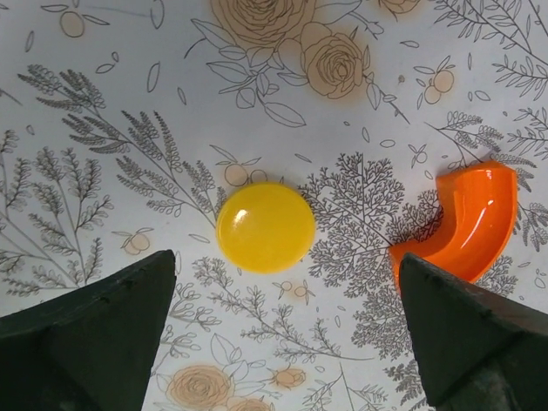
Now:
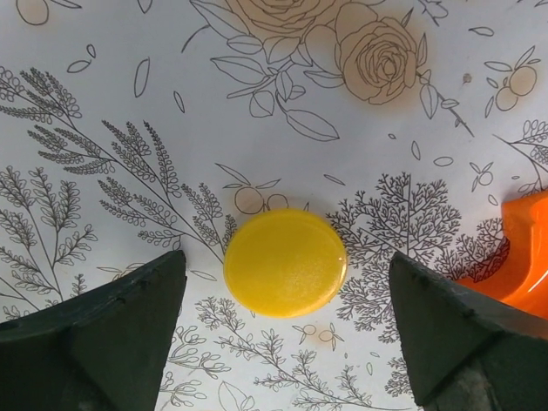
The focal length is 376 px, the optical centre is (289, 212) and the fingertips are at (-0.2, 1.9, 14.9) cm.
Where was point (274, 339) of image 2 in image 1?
[258, 294]
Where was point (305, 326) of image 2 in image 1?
[283, 282]
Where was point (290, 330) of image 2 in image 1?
[270, 286]
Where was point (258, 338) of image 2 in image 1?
[244, 293]
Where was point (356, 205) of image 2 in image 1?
[321, 178]
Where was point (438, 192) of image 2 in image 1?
[385, 168]
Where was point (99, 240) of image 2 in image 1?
[115, 208]
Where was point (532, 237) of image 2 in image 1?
[461, 205]
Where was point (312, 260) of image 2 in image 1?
[287, 225]
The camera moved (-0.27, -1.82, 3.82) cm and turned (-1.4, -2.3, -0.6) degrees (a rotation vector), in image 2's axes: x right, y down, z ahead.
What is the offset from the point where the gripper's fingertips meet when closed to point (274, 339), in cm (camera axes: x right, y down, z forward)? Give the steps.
In image 1: (258, 294)
Lens distortion: small
With the camera's turn undone = (258, 294) rotated by (1.4, 2.3, 0.6) degrees = (272, 284)
Parallax in y = 284 - 339 = -55 px
Pixels from centre = 284 - 212 = 72 px
Depth = (focal length * move down - pixels from centre * move ahead) / parallax = (376 * (-1.82) - 72 * 3.82) / (-55) = (-684.32 - 275.04) / (-55) = -959.36 / (-55) = 17.4 cm
Right of the camera = (x - centre x) * depth / focal length = (274 - 289) * 17.4 / 376 = -0.7 cm
Down from the camera = (y - centre y) * depth / focal length = (339 - 212) * 17.4 / 376 = 5.9 cm
Offset = (right, down, depth) - fingertips = (-0.7, 5.9, 17.4) - (-0.2, 1.9, 14.9) = (-0.5, 4.0, 2.5) cm
Between the fingers? no
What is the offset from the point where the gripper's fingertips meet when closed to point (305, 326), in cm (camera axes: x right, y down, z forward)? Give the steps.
In image 1: (283, 282)
Lens distortion: small
With the camera's turn undone = (283, 282) rotated by (1.4, 2.3, 0.6) degrees = (297, 273)
Parallax in y = 273 - 326 = -53 px
Pixels from centre = 273 - 212 = 61 px
Depth = (focal length * move down - pixels from centre * move ahead) / parallax = (376 * (-1.82) - 61 * 3.82) / (-53) = (-684.32 - 233.02) / (-53) = -917.34 / (-53) = 17.3 cm
Right of the camera = (x - centre x) * depth / focal length = (305 - 289) * 17.3 / 376 = 0.7 cm
Down from the camera = (y - centre y) * depth / focal length = (326 - 212) * 17.3 / 376 = 5.2 cm
Offset = (right, down, depth) - fingertips = (0.7, 5.2, 17.3) - (-0.2, 1.9, 14.9) = (0.9, 3.3, 2.4) cm
Between the fingers? no
